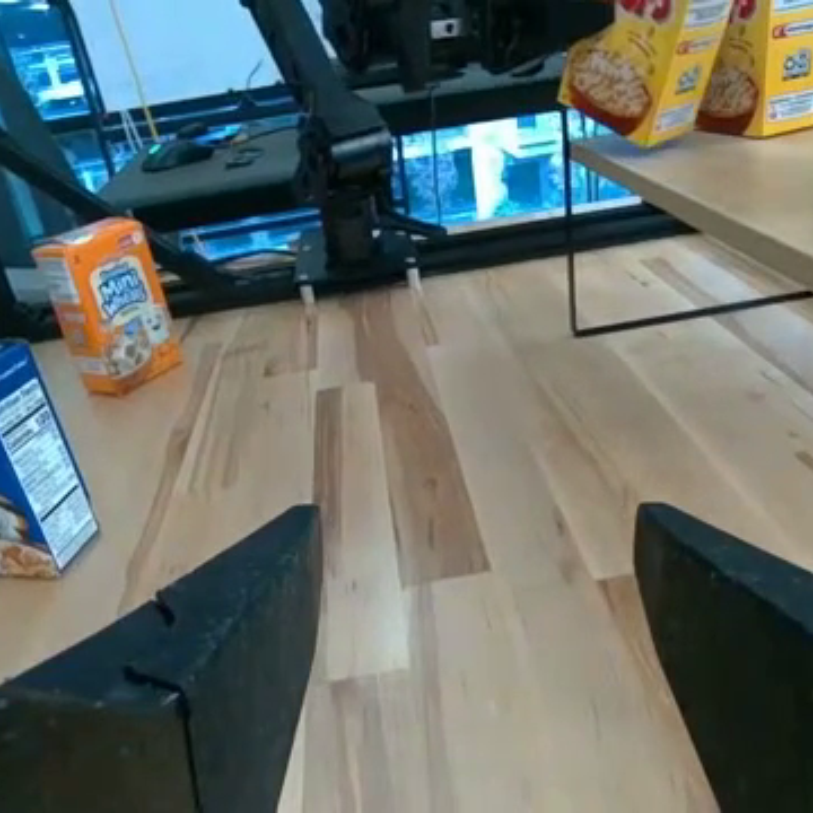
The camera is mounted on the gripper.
### Sideways move to line up with the yellow box seen at 637,68, please. In cm, please. No need to be exact. Number only. Use signs: + is right.
11

### up or down, gripper frame, gripper line to the yellow box seen at 637,68, how far
In cm, please. No need to be exact. Number only. Positive means down.
-9

### So how far away from us is the yellow box seen at 637,68 in this picture in cm? No need to be exact. Number only.
41

